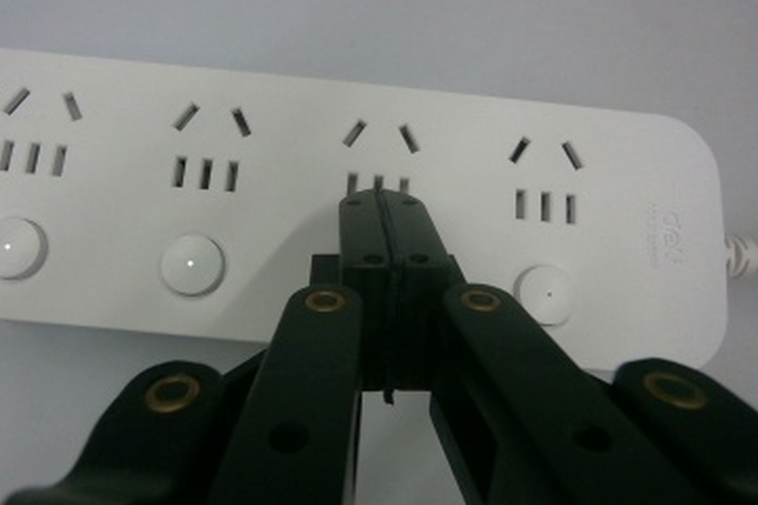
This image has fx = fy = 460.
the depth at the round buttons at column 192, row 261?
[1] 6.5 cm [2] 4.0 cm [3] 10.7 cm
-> 3
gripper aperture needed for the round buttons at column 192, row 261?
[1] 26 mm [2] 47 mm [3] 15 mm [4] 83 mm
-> 3
